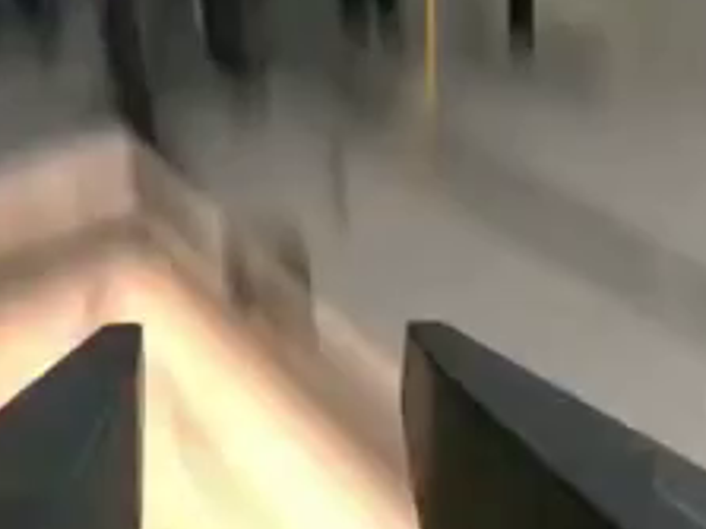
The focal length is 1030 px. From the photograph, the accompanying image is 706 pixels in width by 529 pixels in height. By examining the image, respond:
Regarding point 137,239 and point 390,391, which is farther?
point 137,239

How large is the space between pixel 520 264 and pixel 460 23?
5.461 ft

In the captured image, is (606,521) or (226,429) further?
(226,429)

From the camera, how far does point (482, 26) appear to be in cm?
390.4

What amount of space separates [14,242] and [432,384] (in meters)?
0.815

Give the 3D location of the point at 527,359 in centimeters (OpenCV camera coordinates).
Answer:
(34.0, 18.8, 219.0)

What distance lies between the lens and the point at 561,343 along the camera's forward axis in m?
2.241

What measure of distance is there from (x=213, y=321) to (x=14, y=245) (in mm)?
210

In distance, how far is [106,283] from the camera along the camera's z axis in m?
0.825

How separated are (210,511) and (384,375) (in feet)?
0.520

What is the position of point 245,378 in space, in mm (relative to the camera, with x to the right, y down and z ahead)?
(-77, 78, 716)

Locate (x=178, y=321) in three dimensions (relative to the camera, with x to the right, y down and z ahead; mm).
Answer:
(-134, 43, 778)

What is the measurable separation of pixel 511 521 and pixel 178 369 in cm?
66.0

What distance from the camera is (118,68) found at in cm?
324.5

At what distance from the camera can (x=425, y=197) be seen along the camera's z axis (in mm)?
2838

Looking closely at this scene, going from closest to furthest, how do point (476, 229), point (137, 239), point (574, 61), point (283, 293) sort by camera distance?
point (283, 293), point (137, 239), point (476, 229), point (574, 61)

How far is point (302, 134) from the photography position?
3.233 m

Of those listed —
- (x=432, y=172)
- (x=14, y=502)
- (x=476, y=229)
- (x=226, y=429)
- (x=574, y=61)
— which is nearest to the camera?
(x=14, y=502)

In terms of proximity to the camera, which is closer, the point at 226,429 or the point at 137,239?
the point at 226,429

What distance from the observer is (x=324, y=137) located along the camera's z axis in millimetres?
3199

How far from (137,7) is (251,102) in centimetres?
60.6

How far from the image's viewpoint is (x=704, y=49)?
357.4cm

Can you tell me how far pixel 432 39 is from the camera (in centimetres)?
388.8
